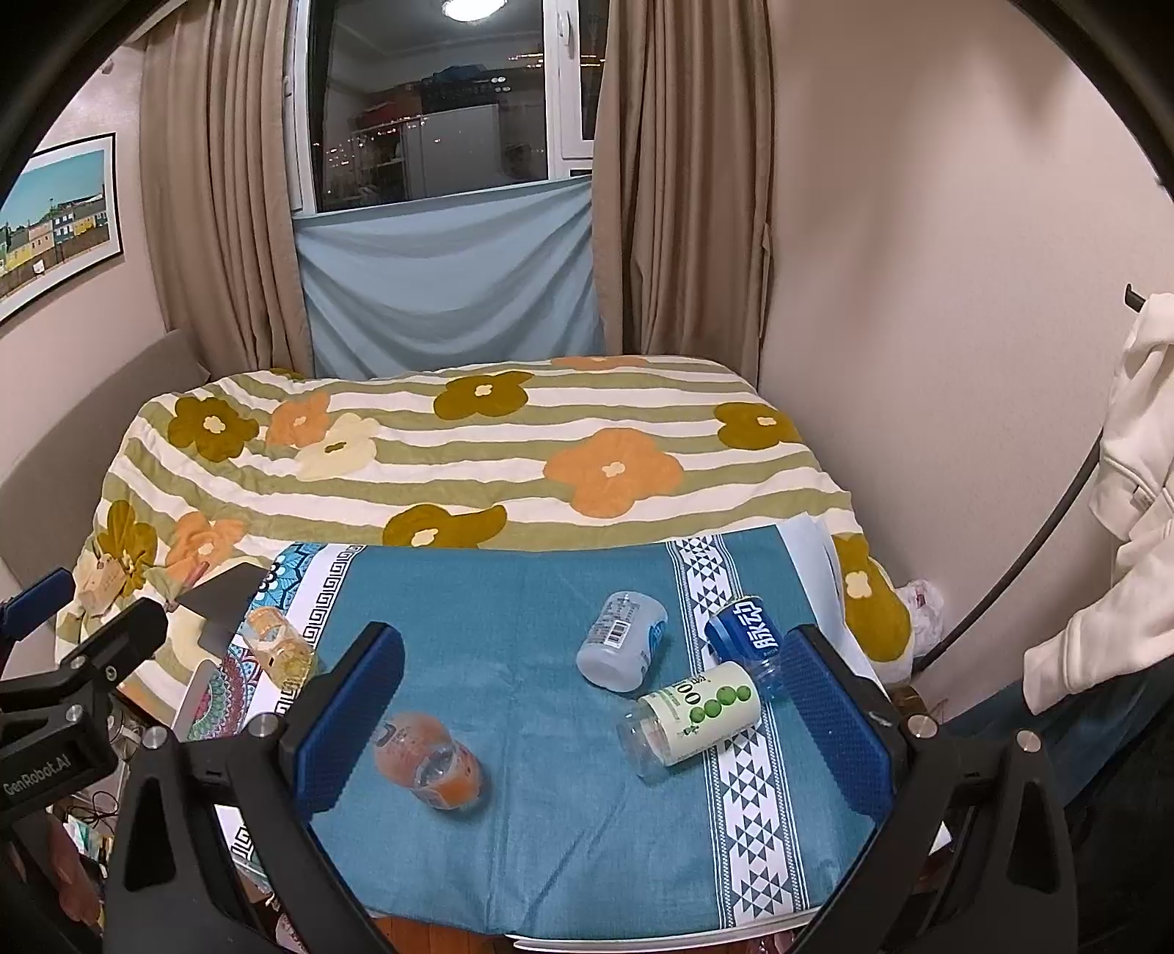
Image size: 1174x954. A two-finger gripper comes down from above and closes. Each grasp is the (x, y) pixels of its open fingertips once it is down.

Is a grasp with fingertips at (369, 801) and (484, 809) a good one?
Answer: No

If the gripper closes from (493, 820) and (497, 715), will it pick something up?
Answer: No

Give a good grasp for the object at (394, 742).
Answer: [[390, 796], [461, 726]]

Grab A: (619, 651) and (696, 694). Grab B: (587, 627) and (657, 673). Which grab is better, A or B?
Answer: B

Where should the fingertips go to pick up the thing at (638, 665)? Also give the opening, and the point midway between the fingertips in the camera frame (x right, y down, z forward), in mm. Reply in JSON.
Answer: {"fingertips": [[585, 629], [666, 658]], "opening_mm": 78, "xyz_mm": [33, 126, 386]}

